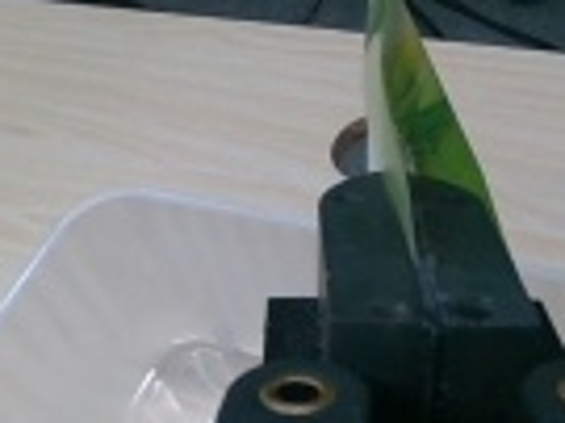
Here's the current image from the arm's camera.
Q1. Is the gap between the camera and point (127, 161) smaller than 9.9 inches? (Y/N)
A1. N

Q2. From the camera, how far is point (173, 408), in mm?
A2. It's about 392 millimetres away.

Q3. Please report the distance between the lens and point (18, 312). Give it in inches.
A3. About 13.1 inches from the camera.

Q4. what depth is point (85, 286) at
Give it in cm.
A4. 36.2 centimetres or so.

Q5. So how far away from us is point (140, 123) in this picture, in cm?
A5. I'd estimate 52.4 centimetres.

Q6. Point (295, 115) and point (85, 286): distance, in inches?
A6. That's roughly 7.1 inches.

